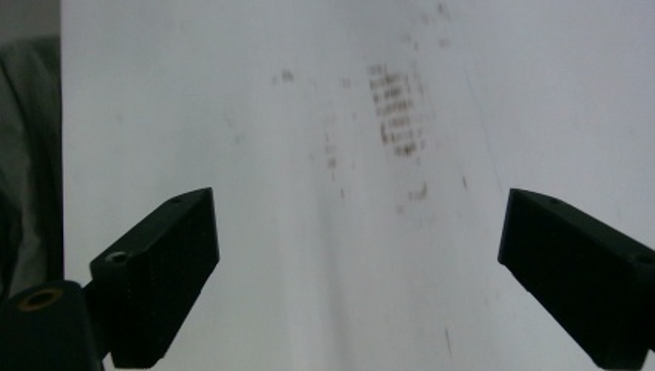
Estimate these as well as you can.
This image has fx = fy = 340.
the depth at the spot at pixel [612, 331]? Report lengths in centimetres. A rough figure will do. Don't use digits.
Seven centimetres.
Can you tell how far the spot at pixel [422, 211] is from the camera? Report lengths in centimetres. A rough figure will do. Don't use digits.
Twenty-three centimetres.
Does the spot at pixel [122, 269] fall at a range of less than 10 centimetres from the camera? Reply YES or NO.
YES.
